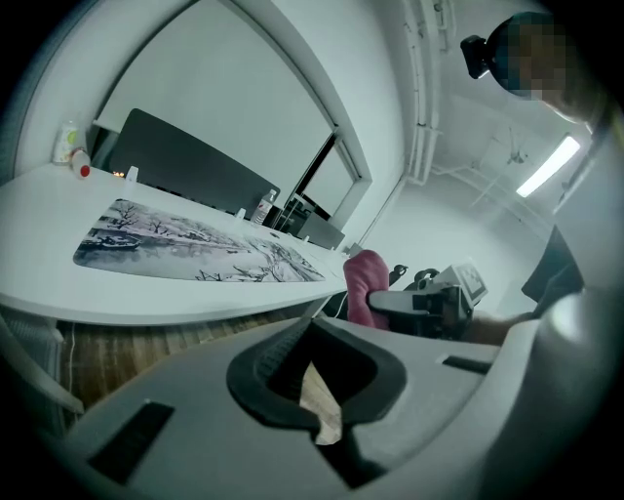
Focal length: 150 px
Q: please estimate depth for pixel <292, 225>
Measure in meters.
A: 1.408 m
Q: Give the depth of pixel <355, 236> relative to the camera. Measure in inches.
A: 92.3 in
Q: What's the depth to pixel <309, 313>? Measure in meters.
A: 0.808 m
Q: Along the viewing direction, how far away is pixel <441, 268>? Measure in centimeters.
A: 210.9 cm
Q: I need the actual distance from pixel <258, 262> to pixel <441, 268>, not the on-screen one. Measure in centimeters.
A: 297.2 cm
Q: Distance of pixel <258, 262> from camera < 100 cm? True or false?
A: true
